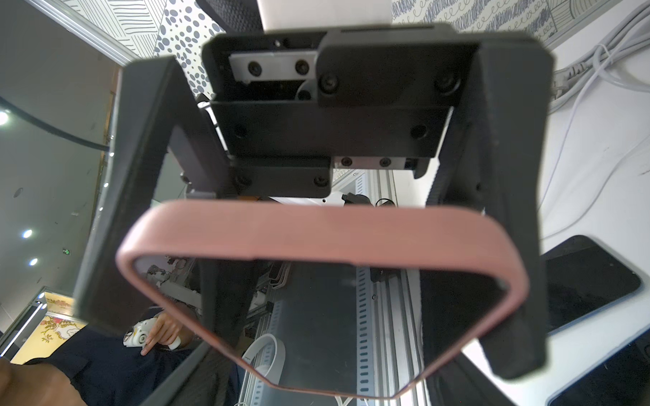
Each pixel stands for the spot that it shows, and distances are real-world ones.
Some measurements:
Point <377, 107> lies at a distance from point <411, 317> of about 40.7 cm.
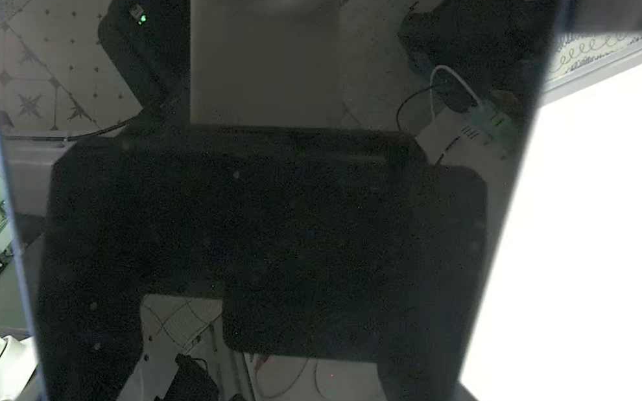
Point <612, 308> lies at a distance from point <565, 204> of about 10.4 cm.
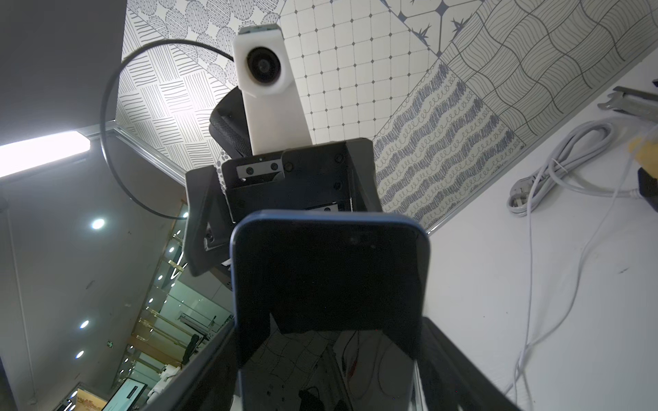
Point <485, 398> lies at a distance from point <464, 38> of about 62.2 cm.
